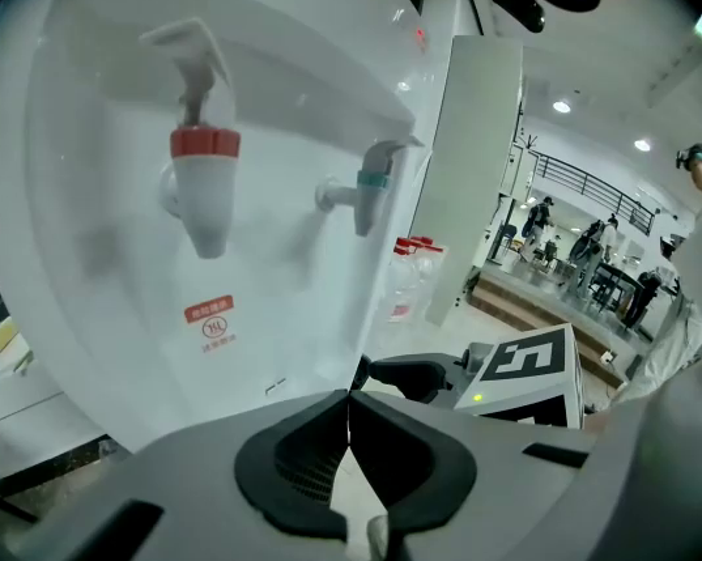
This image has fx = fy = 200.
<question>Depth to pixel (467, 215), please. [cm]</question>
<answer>98.1</answer>
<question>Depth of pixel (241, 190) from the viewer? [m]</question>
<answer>0.107</answer>
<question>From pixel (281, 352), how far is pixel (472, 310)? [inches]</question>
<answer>69.7</answer>
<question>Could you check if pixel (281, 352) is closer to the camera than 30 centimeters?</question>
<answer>yes</answer>
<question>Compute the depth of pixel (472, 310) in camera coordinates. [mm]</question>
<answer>1547</answer>
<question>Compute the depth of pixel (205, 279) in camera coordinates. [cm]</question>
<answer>11.0</answer>
